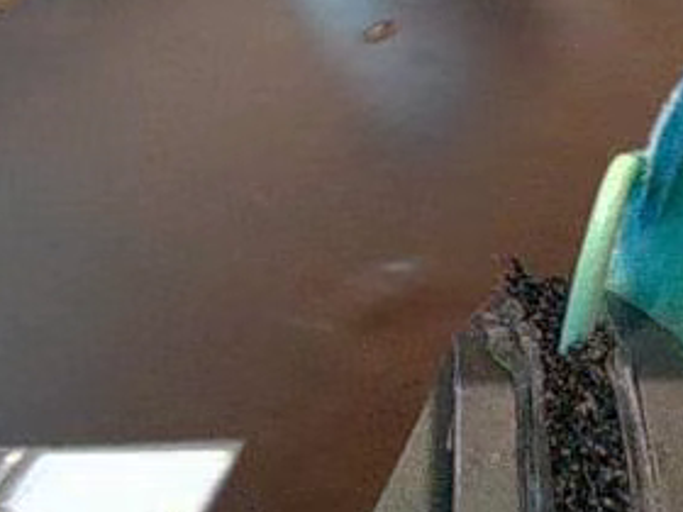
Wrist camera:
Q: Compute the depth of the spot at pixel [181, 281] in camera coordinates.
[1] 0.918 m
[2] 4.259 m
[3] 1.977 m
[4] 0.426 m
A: 4
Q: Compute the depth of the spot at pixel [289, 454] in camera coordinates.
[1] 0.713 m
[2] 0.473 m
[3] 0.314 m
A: 3
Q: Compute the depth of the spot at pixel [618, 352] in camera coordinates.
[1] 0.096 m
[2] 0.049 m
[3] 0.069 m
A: 1
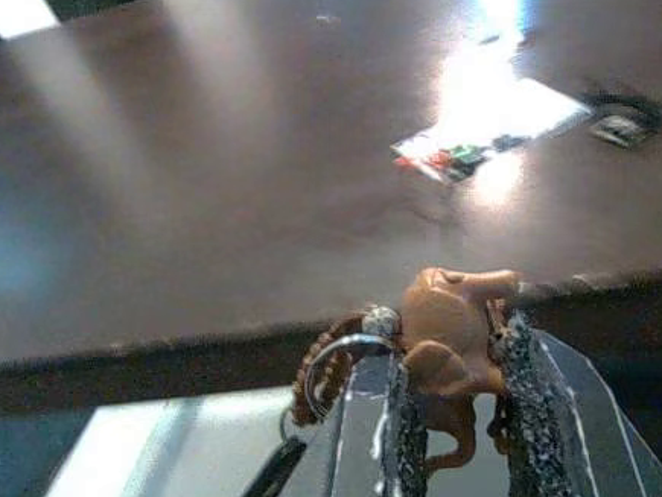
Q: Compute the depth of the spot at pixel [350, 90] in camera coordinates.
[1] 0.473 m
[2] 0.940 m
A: 1
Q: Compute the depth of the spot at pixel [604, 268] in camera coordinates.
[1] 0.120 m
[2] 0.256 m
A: 2
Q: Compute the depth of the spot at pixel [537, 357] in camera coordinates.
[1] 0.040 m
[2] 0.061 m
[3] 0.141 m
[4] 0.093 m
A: 4
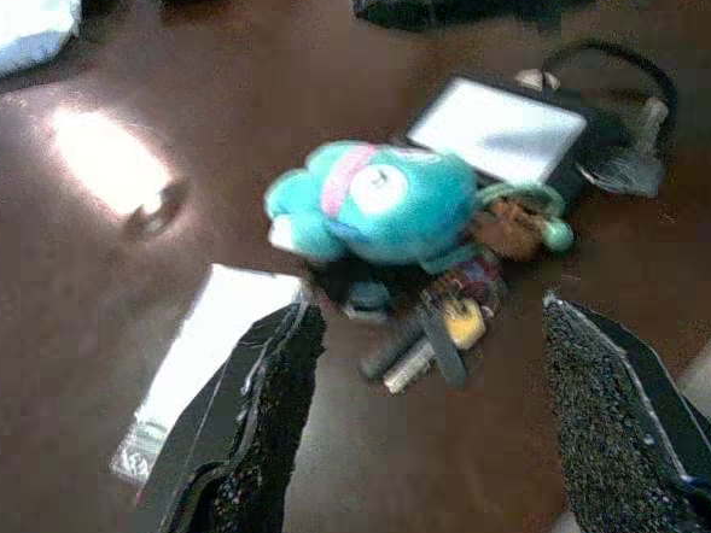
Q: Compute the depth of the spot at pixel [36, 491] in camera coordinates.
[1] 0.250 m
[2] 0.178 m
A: 1
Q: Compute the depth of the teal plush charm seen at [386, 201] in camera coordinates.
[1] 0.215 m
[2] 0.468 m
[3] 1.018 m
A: 1
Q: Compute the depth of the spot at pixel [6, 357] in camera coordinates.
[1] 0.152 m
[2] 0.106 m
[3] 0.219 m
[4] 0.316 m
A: 4
